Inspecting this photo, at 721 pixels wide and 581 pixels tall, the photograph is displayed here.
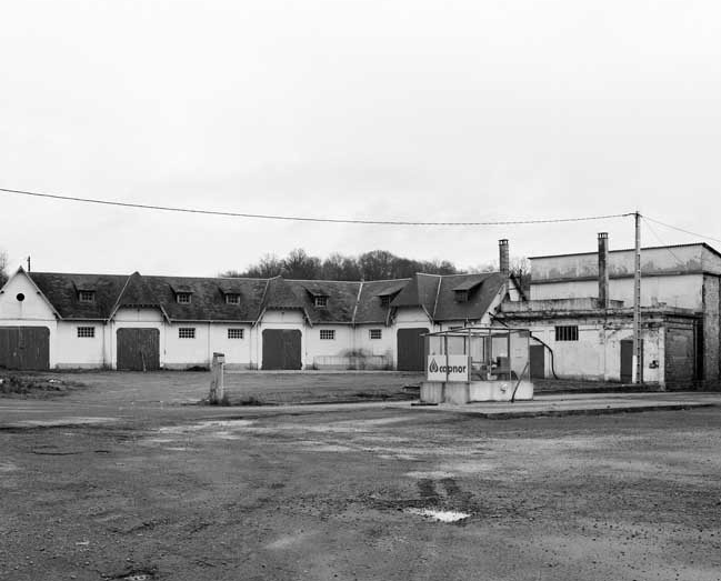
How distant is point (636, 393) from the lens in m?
39.5

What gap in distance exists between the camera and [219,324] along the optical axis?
2260 inches

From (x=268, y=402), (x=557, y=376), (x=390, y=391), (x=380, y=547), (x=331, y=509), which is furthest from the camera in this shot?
(x=557, y=376)

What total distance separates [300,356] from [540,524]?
165ft

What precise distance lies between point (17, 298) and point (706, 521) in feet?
172

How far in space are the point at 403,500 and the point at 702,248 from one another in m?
50.8

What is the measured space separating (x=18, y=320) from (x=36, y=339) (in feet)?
5.38

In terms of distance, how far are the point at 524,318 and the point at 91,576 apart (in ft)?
154

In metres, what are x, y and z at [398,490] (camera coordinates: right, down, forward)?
(0.46, 2.45, 10.70)

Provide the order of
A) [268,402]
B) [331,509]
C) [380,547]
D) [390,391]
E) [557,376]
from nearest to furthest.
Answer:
[380,547], [331,509], [268,402], [390,391], [557,376]

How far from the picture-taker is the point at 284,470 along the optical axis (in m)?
12.4

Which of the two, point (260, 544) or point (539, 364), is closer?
point (260, 544)

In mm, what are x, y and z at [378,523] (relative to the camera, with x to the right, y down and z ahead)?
(175, 2301, 8606)

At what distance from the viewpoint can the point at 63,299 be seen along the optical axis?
55.7 meters

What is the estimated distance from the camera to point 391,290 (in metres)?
59.4

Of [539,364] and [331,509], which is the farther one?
[539,364]

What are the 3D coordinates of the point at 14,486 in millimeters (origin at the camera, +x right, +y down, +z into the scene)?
(-4234, 2396, 10637)

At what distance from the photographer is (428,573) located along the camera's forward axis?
674cm

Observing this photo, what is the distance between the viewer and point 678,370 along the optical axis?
46203 millimetres

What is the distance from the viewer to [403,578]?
6626 mm

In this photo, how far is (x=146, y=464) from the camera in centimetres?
1280

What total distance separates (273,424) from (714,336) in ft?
121
